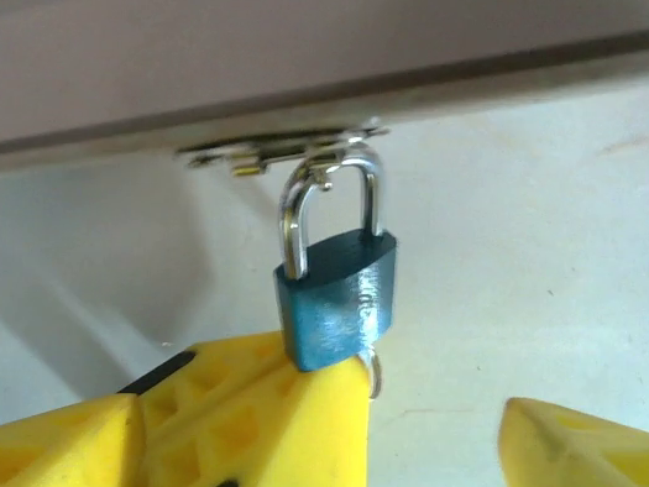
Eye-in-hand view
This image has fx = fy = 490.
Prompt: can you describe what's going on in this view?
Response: a blue-green padlock with a silver shackle hangs from a metal latch on a pale, off-white surface, just under a wide ledge or panel edge. yellow gripper fingers reach in from the bottom of the view. the picture is a bit blurry.

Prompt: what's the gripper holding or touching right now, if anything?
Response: it isn't clearly gripping anything, but one yellow finger is right up against the bottom of the padlock, or very nearly.

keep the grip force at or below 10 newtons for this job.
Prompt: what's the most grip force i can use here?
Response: 10 newtons

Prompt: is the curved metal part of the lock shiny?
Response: yes, it's a shiny silver metal.

Prompt: Between the spot at pixel (51,184) and the padlock at pixel (335,303), what's the distance? Tell me briefly.
Response: Somewhere around 0.119 m.

